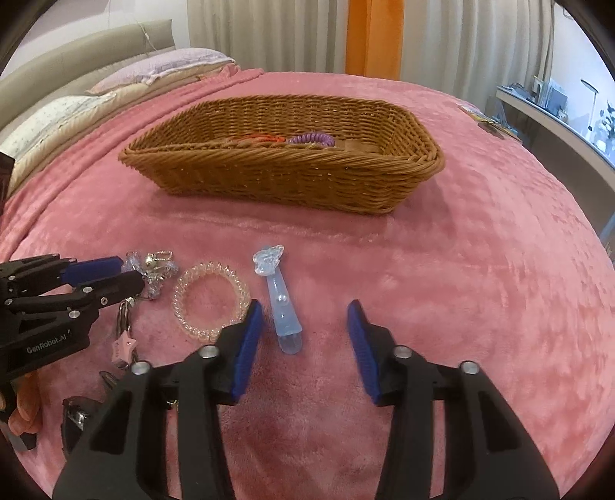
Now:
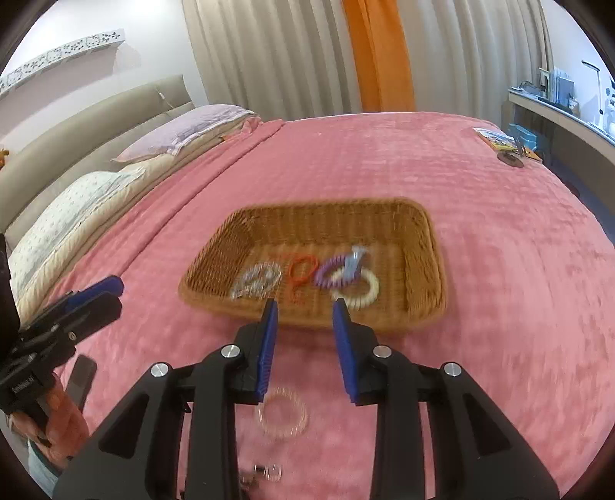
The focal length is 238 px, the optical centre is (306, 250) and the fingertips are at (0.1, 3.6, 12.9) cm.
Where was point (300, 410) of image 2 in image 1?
[239, 296]
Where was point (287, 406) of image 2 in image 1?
[221, 290]
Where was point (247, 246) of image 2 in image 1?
[206, 138]
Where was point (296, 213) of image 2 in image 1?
[265, 103]
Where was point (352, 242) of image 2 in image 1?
[325, 133]
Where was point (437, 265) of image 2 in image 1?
[427, 134]
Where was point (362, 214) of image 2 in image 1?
[338, 108]
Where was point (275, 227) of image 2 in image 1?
[240, 119]
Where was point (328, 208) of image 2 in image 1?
[301, 100]
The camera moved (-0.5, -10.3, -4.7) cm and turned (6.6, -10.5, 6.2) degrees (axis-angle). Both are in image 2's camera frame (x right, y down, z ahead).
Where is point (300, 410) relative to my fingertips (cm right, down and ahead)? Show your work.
Same point in image 1: (239, 296)
Lens distortion: too large to triangulate
Depth ≈ 18.3 cm
Right of the camera ≈ -0.5 cm
Down from the camera ≈ 14.9 cm
From the fingertips = (right, down, depth) - fingertips = (-0.5, 14.9, 18.3) - (0.1, 3.6, 12.9) = (-0.6, 11.3, 5.4) cm
Between the fingers? no
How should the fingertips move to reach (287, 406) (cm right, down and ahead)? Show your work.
Same point in image 1: (221, 290)
Lens distortion: too large to triangulate
Depth ≈ 18.9 cm
Right of the camera ≈ -1.8 cm
Down from the camera ≈ 14.8 cm
From the fingertips = (right, down, depth) - fingertips = (-1.8, 14.8, 18.9) - (0.1, 3.6, 12.9) = (-1.9, 11.2, 6.0) cm
Between the fingers? no
